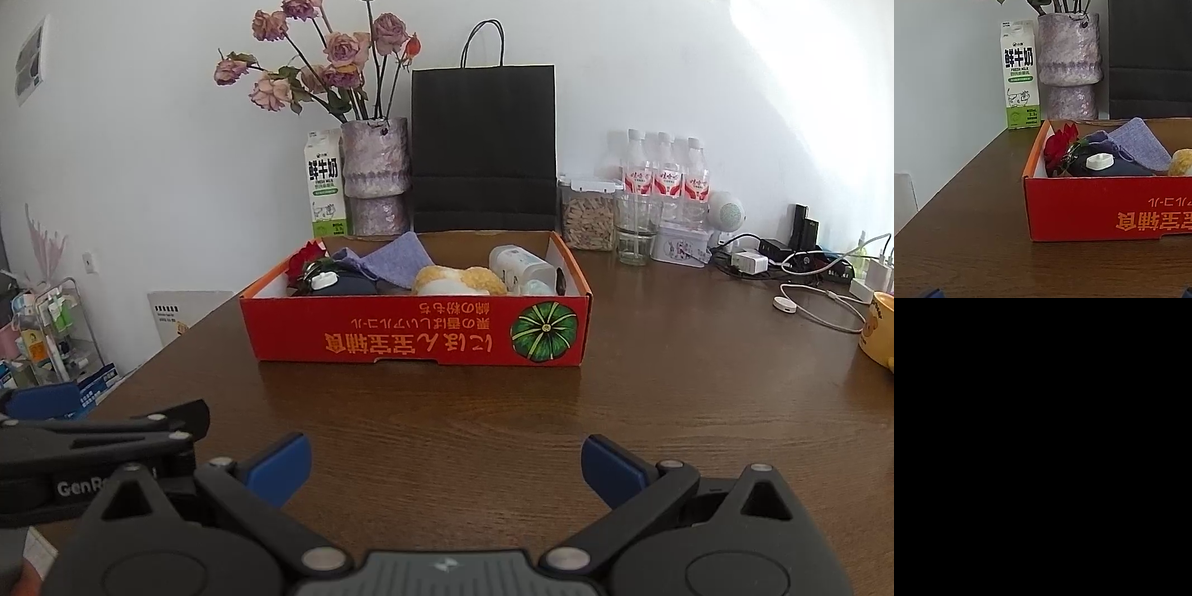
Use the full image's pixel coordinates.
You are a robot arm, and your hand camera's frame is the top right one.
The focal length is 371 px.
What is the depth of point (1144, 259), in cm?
34.3
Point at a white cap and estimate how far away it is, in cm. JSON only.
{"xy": [1100, 163], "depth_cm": 37.8}
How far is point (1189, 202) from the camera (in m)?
0.343
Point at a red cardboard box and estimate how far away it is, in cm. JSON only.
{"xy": [1171, 211], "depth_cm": 34.9}
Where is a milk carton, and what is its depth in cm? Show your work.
Position in the image: (1020, 77)
Edges: (1003, 76), (1036, 73)
Apparent size = sqrt((1036 - 1003)**2 + (76 - 73)**2) = 33 px
Real size ~ 7.0 cm
Depth = focal length * real size / apparent size = 371 * 7.0 / 33 = 78.7 cm
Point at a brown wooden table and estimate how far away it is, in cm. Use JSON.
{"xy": [1067, 280], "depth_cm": 32.4}
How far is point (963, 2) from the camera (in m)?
0.784
